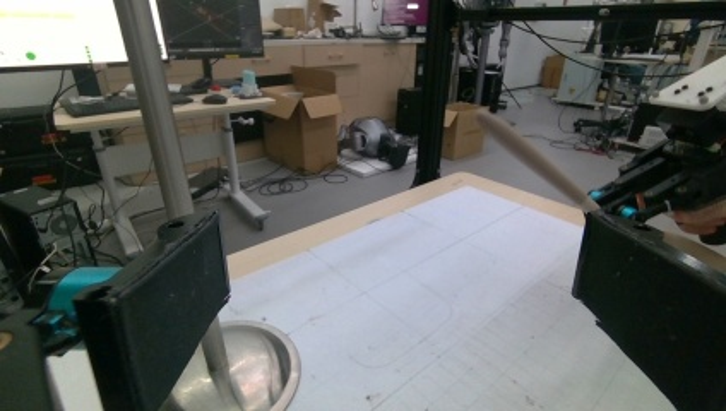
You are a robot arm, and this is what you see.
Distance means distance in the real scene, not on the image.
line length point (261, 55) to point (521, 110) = 3.87 metres.
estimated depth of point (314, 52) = 3.09 metres.
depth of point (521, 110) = 4.81 metres.
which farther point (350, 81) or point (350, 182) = Point (350, 81).
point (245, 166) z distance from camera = 2.95 metres.
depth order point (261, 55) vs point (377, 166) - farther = Point (377, 166).
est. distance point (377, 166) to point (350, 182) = 0.33 metres.
